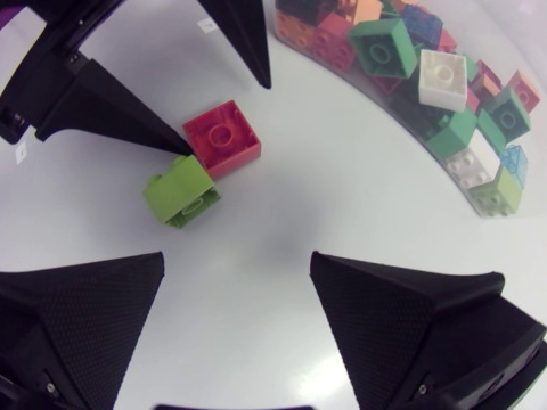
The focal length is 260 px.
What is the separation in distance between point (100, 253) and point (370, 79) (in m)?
0.212

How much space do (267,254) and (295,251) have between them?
0.016m

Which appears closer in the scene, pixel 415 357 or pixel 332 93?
pixel 415 357

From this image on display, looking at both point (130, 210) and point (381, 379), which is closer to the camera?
point (381, 379)

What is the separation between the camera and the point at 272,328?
0.137 m

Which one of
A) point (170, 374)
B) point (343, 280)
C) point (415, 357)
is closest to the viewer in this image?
point (415, 357)

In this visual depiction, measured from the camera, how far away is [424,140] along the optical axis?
160 mm

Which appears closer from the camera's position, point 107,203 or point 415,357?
point 415,357

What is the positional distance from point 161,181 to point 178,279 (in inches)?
2.34

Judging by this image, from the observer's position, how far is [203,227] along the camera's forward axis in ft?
0.472

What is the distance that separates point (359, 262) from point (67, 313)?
0.085 metres

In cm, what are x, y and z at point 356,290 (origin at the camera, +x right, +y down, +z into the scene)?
(2.6, 2.7, 7.5)

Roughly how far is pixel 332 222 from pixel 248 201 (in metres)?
0.050

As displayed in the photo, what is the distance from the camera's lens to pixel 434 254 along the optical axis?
0.495ft

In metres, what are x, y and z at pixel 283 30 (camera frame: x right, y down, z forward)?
(0.011, -0.127, 0.159)

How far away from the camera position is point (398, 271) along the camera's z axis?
68 millimetres

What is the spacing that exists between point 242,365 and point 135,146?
0.154m

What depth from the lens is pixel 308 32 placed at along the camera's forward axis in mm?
149

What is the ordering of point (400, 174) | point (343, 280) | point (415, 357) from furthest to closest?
point (400, 174), point (343, 280), point (415, 357)

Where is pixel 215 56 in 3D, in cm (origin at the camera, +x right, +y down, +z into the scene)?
(-4.0, -11.0, 16.5)

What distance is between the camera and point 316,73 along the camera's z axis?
16.7cm

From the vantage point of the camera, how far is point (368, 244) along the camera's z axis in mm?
149

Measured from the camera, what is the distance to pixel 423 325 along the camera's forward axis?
0.045 metres
